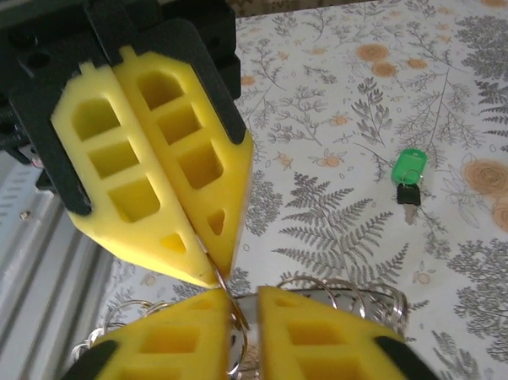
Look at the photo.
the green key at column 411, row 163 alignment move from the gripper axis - right 15.0 cm, down 3.8 cm
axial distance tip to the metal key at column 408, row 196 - 16.9 cm
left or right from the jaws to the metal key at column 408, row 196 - right
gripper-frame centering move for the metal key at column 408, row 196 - right 13.9 cm, down 5.8 cm
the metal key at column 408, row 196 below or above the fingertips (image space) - above
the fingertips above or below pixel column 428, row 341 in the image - above
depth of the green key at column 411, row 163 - 28.8 cm
